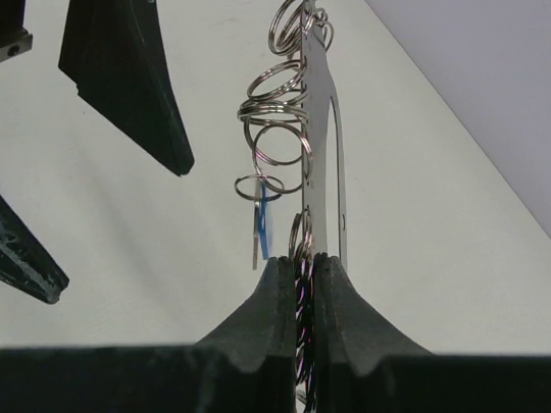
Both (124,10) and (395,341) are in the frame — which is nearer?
(395,341)

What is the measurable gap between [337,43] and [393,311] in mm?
430

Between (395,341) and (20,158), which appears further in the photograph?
(20,158)

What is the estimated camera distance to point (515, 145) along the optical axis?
0.632 meters

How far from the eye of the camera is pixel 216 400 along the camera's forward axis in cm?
3.3

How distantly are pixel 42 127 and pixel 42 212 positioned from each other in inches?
3.87

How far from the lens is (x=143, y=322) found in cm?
41.3

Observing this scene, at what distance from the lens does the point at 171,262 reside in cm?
44.8

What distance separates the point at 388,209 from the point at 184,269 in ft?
0.890

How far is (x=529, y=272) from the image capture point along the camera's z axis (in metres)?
0.586

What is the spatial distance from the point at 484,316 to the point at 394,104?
33.5 centimetres

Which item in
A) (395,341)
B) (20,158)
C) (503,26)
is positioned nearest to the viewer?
(395,341)

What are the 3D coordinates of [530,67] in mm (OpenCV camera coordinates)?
(350, -191, 577)

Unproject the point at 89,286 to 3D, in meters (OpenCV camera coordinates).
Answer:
(-0.169, 0.073, 0.414)

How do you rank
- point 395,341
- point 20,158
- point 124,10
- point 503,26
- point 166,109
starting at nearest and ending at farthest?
point 395,341 → point 124,10 → point 166,109 → point 20,158 → point 503,26

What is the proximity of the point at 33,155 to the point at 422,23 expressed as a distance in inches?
23.06

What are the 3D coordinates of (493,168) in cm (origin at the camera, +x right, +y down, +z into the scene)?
(34.4, -6.0, 66.8)

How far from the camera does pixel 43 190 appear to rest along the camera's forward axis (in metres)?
0.444

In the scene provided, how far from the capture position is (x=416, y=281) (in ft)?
1.717

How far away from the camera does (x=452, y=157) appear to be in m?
0.651

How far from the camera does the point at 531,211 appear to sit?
2.123ft

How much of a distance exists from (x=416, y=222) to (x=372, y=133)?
14.6 centimetres

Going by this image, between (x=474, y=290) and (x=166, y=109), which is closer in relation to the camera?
(x=166, y=109)
